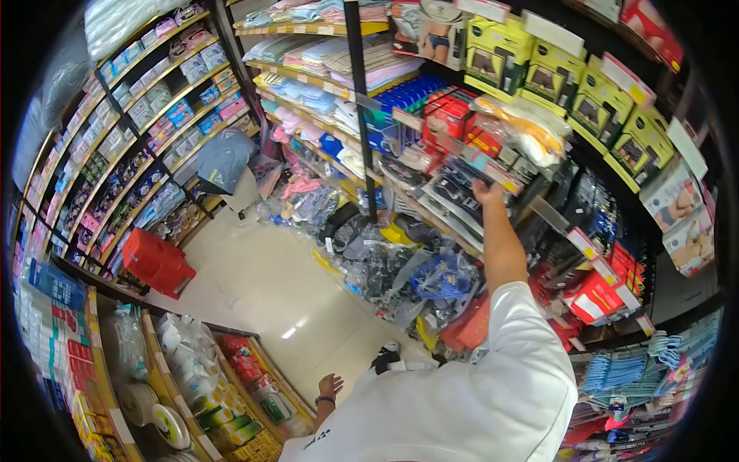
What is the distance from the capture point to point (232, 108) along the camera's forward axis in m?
1.508

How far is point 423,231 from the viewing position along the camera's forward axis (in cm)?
117.5

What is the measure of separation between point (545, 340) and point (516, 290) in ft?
0.400

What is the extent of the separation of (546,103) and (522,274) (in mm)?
444

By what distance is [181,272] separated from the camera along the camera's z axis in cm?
155.2

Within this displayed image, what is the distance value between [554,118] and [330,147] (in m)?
1.008

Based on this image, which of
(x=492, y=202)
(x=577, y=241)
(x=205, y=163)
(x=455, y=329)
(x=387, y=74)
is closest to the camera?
(x=577, y=241)

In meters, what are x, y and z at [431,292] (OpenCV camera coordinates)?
(0.290, 0.276, 1.078)

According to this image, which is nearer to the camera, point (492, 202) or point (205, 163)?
point (492, 202)

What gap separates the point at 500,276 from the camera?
14.94 inches

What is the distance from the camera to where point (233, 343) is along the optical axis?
1164mm

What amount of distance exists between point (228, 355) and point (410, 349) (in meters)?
1.114

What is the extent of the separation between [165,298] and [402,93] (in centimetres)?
238.6

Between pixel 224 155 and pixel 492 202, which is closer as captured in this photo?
pixel 492 202

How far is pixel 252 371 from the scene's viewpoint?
3.577 feet

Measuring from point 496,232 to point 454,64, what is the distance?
1.429 ft

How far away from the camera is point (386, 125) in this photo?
700 millimetres

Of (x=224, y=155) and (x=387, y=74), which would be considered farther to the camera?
(x=224, y=155)

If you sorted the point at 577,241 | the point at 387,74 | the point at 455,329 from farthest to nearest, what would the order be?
1. the point at 455,329
2. the point at 387,74
3. the point at 577,241

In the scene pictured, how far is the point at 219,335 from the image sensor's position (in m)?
1.027

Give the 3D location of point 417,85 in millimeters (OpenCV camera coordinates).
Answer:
(166, -529, 710)

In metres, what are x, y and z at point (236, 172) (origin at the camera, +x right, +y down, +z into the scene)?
(-1.003, -0.460, 1.527)

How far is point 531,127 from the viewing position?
443mm
